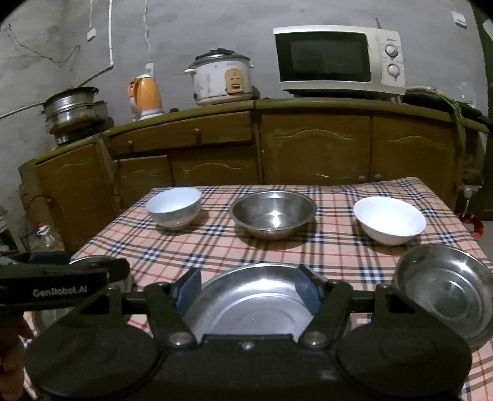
[request] How much jaw opening does the white bowl located at (166,213) require in centimeters? Answer in a sentence.
[reply] A gripper closing on the white bowl located at (166,213) needs an opening of about 10.9 centimeters.
[request] I want to know how far the metal dish located at (267,215) is from the camera. Use centimeters. Answer in a sentence.
[reply] The depth of the metal dish located at (267,215) is 50.0 centimeters.
